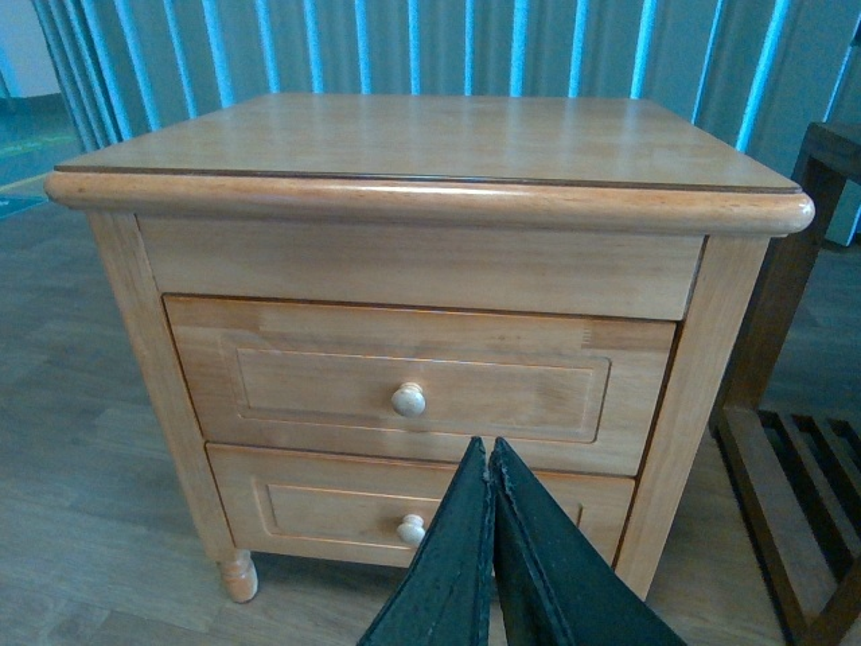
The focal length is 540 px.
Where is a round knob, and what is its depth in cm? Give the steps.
Pixel: (406, 399)
Opposite edges: (398, 388), (421, 412)
Apparent size = sqrt((421 - 398)^2 + (412 - 388)^2) = 33 px
Physical size ≈ 2.6 cm
Distance from the camera = focal length * physical size / apparent size = 540 * 2.6 / 33 = 42.5 cm
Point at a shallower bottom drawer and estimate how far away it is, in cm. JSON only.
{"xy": [338, 512], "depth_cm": 50.3}
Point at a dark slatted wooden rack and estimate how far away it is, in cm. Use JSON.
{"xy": [794, 486], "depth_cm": 72.3}
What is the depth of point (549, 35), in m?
1.413
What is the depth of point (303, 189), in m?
0.323
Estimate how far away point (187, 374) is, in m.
0.431
